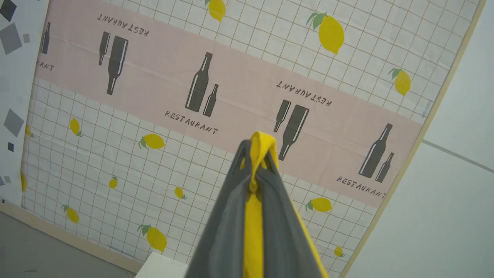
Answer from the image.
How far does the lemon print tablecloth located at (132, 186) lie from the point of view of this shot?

Approximately 63.7 cm.

